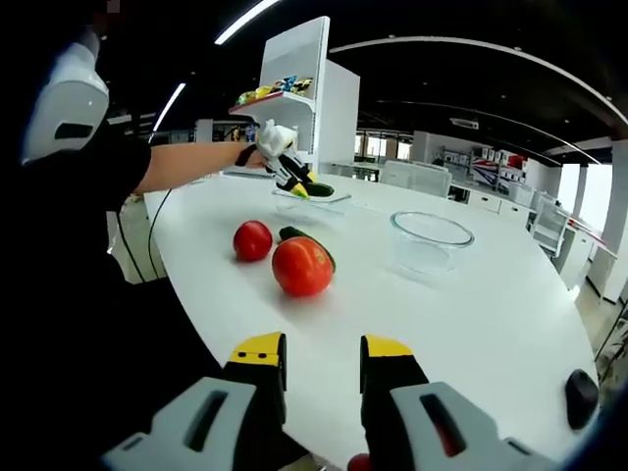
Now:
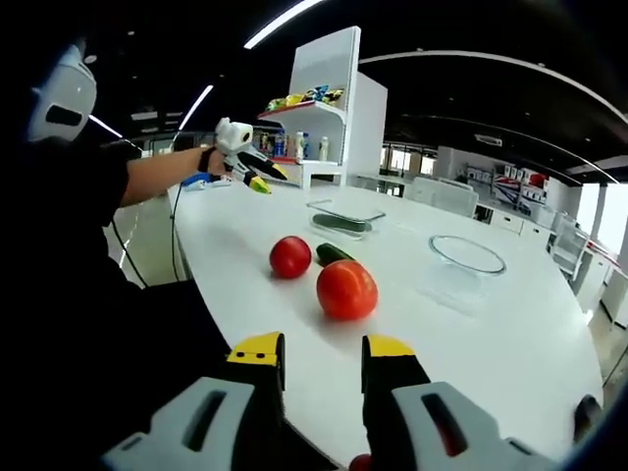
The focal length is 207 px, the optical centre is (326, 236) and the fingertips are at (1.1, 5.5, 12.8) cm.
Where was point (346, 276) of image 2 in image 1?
[298, 251]
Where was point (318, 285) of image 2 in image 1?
[273, 262]
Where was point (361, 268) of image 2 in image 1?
[314, 244]
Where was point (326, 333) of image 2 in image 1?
[286, 311]
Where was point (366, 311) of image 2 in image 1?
[321, 285]
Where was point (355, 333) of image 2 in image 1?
[312, 309]
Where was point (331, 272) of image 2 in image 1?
[284, 248]
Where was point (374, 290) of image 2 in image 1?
[327, 265]
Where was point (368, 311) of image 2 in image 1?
[323, 285]
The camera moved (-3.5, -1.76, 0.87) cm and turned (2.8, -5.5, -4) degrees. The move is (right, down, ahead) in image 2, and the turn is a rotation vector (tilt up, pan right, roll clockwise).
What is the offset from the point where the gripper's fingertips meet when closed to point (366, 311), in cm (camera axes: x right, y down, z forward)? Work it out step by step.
Match in image 1: (321, 285)
Lens distortion: too large to triangulate
Estimated depth: about 22.9 cm
Right of the camera: about 4.7 cm
Down from the camera: about 8.9 cm
Offset = (right, down, depth) - fingertips = (4.7, 8.9, 22.9) - (1.1, 5.5, 12.8) = (3.6, 3.4, 10.1) cm
Would the fingertips close on that exact spot? no
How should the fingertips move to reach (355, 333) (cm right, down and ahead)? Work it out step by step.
Match in image 1: (312, 309)
Lens distortion: too large to triangulate
Estimated depth: about 23.5 cm
Right of the camera: about 3.7 cm
Down from the camera: about 12.0 cm
Offset = (right, down, depth) - fingertips = (3.7, 12.0, 23.5) - (1.1, 5.5, 12.8) = (2.6, 6.5, 10.7) cm
Would the fingertips close on that exact spot? no
